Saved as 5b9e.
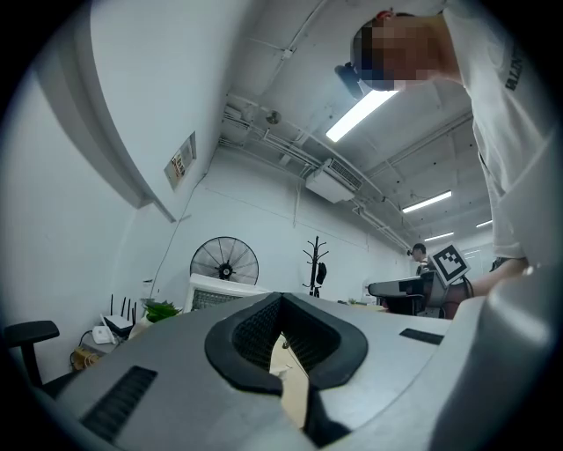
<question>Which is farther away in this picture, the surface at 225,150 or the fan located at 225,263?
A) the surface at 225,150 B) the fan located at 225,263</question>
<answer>A</answer>
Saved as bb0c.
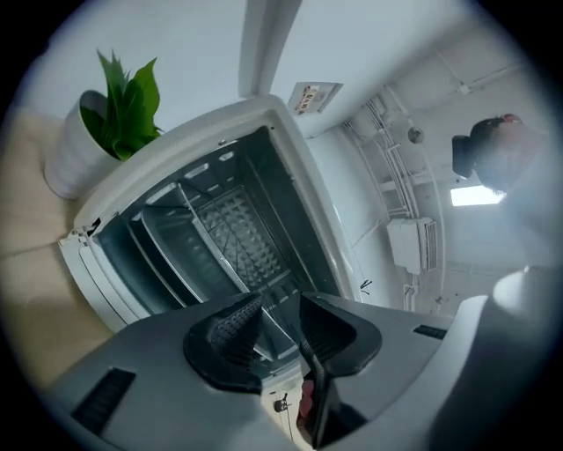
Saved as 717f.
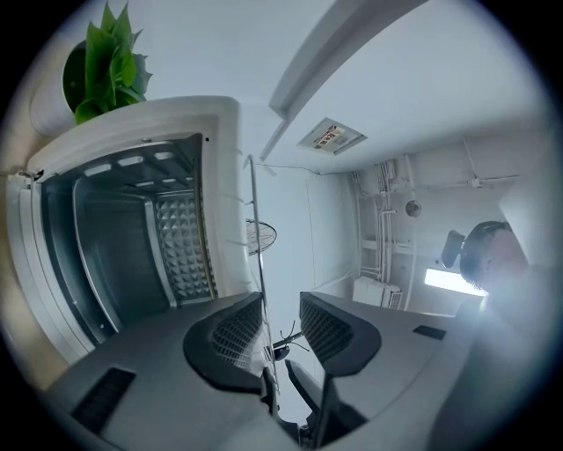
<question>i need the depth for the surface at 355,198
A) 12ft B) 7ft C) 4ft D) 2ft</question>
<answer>B</answer>
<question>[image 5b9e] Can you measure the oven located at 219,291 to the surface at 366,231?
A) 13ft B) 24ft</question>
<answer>A</answer>
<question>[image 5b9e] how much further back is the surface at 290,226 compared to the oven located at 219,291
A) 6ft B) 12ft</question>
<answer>A</answer>
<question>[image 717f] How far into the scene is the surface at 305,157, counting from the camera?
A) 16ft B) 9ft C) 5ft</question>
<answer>C</answer>
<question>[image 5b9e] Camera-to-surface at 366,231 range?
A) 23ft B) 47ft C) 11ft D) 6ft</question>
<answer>C</answer>
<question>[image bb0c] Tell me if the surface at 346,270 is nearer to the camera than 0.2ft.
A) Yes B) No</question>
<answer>B</answer>
